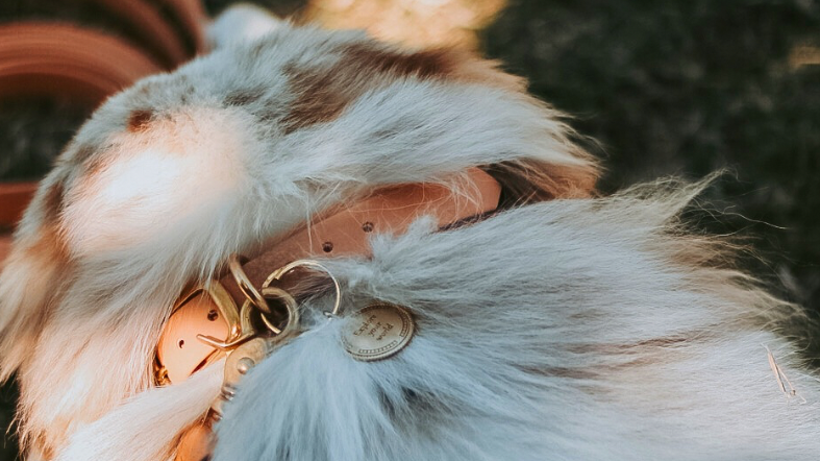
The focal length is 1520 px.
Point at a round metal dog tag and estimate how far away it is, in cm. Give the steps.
Location: (377, 332)
Endpoints: (342, 340), (413, 321)
Apparent size = sqrt((413 - 342)**2 + (340 - 321)**2) = 73 px
Actual size ~ 2.7 cm
Distance = focal length * actual size / apparent size = 1520 * 2.7 / 73 = 56.2 cm
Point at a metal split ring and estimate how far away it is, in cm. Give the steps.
Location: (313, 267)
Endpoints: (276, 267), (341, 292)
Apparent size = sqrt((341 - 276)**2 + (292 - 267)**2) = 70 px
Actual size ~ 2.6 cm
Distance = focal length * actual size / apparent size = 1520 * 2.6 / 70 = 56.5 cm
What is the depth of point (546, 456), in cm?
53.2
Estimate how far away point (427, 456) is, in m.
0.534
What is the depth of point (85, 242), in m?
0.605
